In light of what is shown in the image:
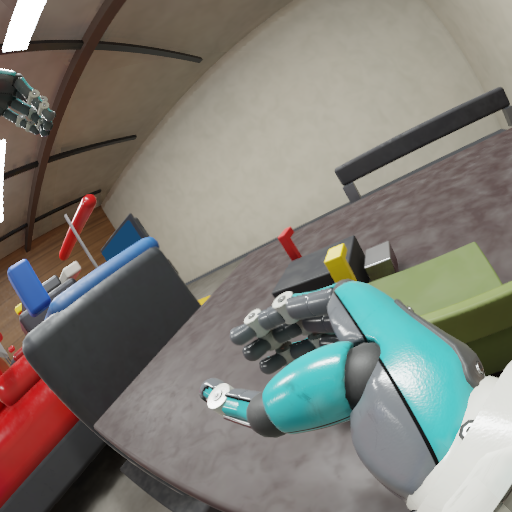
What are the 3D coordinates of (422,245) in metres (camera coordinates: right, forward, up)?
(0.264, 0.356, 0.017)

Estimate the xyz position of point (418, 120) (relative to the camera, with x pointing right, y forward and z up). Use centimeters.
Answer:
(284.3, 352.3, 237.1)

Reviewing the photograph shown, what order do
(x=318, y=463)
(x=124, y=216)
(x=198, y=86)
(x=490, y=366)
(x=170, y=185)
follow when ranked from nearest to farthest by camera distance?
(x=490, y=366)
(x=318, y=463)
(x=198, y=86)
(x=170, y=185)
(x=124, y=216)

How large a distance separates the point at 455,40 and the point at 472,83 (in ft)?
2.714

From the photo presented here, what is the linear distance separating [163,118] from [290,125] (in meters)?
3.210

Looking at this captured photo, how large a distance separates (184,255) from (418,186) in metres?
7.273

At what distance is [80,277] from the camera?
6.816 meters

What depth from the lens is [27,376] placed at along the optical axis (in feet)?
3.802

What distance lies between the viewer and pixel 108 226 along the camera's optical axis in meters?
8.155

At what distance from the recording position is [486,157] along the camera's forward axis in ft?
1.439

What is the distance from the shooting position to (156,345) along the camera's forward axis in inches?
35.02

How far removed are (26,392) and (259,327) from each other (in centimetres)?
208.4

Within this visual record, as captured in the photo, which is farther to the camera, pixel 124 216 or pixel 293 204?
pixel 124 216

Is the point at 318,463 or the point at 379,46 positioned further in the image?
the point at 379,46

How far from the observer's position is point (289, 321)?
0.108 m

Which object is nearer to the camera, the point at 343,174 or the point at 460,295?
the point at 460,295

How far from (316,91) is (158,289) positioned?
4.620 m

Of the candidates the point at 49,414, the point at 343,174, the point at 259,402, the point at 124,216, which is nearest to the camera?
the point at 259,402

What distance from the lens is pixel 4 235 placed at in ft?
13.189

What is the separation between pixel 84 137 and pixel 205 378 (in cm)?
540.0

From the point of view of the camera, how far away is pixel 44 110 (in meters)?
0.140

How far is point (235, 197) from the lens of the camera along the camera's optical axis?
581.4 cm

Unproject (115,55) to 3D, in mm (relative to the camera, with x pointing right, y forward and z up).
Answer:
(-1989, 2544, 2838)
